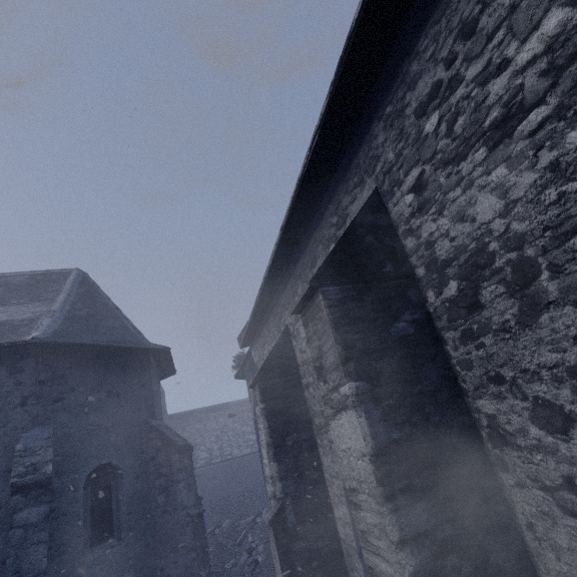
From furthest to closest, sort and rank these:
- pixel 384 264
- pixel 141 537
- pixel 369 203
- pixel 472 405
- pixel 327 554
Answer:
pixel 141 537 > pixel 327 554 > pixel 369 203 > pixel 384 264 > pixel 472 405

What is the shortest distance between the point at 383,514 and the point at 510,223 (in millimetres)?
2295

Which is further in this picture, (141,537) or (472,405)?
(141,537)

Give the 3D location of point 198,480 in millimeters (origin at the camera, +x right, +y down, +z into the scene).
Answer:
(-8604, 18534, 30445)

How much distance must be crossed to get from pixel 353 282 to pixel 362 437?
135cm

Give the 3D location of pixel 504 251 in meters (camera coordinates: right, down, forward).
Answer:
(1.61, -0.27, 2.37)

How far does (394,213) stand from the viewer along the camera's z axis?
11.5 ft

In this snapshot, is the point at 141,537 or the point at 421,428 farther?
the point at 141,537

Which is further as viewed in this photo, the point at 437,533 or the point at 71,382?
the point at 71,382

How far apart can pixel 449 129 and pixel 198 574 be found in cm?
1106

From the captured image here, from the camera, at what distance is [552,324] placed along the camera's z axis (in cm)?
209

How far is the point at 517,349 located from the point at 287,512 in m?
5.30

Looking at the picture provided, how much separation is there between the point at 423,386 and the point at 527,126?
6.81 ft

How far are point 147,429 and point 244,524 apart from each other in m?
7.51

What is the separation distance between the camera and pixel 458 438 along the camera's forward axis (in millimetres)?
2633

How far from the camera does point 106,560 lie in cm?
778

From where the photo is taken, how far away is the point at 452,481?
96.9 inches

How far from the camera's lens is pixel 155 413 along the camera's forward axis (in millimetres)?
10771

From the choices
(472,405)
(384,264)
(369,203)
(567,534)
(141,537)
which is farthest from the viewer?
(141,537)

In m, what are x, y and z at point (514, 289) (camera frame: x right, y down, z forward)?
(1.65, 0.01, 2.32)

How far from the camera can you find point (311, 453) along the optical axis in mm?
6301

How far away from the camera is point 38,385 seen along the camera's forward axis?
8.29 meters

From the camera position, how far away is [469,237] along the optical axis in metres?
2.64
